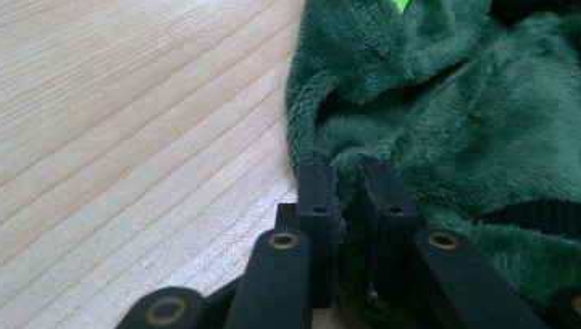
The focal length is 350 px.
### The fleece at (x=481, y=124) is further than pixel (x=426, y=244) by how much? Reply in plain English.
The depth of the fleece at (x=481, y=124) exceeds that of pixel (x=426, y=244) by 3cm.

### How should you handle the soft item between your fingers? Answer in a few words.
Pinch a fold firmly, then lift slowly.

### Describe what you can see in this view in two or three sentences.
A crumpled, plush dark green fabric item lies on a pale wood-grain surface, with a bit of bright green showing near the top and some black parts at the right. My black gripper fingers reach in from the bottom, with part of the fabric between them. The left side of the surface is bare.

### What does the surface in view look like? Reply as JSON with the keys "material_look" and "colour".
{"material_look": "wood grain", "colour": "light tan"}

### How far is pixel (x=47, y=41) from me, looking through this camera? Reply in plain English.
The distance from the camera to pixel (x=47, y=41) is 13cm.

